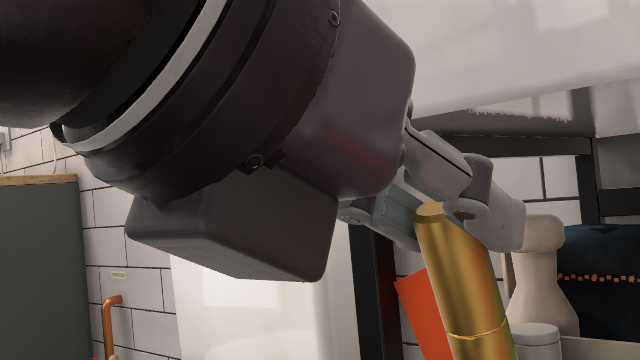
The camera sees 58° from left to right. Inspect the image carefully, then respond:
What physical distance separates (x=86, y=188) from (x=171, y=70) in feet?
5.138

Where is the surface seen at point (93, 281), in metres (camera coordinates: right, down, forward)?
(-0.598, 0.268, 1.541)

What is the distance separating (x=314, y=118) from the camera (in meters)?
0.114

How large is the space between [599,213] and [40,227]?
132.8 centimetres

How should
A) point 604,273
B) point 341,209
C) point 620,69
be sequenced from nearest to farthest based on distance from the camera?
point 341,209, point 620,69, point 604,273

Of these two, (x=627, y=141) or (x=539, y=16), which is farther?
(x=627, y=141)

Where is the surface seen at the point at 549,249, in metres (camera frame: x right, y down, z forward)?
(0.162, 0.049, 0.412)

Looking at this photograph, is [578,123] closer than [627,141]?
Yes

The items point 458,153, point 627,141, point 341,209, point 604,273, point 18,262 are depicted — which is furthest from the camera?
point 18,262

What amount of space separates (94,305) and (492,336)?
1.523 m

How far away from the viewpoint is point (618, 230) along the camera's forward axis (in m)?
0.459

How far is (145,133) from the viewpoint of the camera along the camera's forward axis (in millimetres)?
103

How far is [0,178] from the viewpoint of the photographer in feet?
4.680

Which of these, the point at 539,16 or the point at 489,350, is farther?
the point at 539,16

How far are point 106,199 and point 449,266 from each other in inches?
55.40

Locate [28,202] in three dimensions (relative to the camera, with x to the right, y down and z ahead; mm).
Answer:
(-734, 57, 1469)

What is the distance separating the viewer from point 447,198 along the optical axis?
0.160 m

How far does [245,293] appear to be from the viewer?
33.01 inches

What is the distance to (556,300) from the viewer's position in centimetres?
41.5

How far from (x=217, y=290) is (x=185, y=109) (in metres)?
0.813

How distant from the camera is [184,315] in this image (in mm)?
948

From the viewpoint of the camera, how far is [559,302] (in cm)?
41.5

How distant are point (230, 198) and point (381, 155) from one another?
0.035 metres
